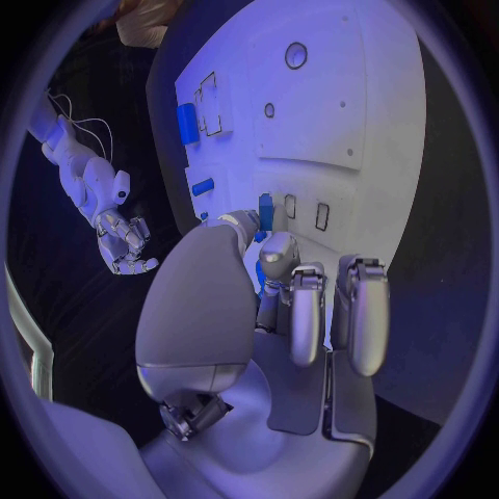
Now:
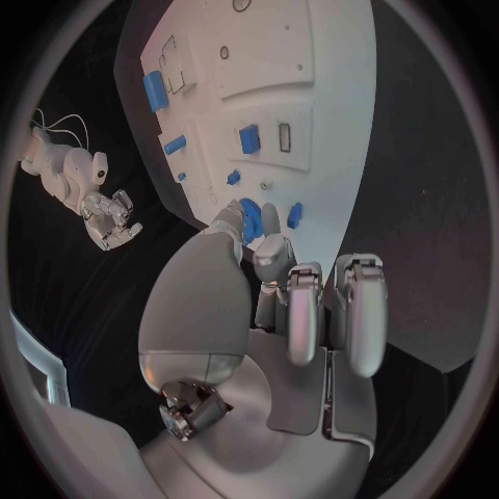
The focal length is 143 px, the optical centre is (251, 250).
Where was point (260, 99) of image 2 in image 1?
[301, 170]
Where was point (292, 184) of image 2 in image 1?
[321, 259]
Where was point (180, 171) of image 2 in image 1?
[203, 210]
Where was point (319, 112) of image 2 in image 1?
[360, 199]
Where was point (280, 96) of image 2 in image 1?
[323, 173]
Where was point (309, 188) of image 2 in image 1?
[337, 266]
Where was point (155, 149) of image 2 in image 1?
[180, 180]
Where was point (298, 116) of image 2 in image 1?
[340, 200]
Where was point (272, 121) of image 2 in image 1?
[312, 197]
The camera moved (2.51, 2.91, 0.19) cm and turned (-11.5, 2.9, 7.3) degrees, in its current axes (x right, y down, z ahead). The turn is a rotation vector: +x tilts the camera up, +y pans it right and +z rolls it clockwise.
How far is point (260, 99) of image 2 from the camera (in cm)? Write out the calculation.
Same point in image 1: (301, 170)
Lens distortion: too large to triangulate
Estimated depth ~ 11.5 cm
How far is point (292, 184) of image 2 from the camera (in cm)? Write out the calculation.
Same point in image 1: (321, 259)
Lens distortion: too large to triangulate
Estimated depth ~ 15.9 cm
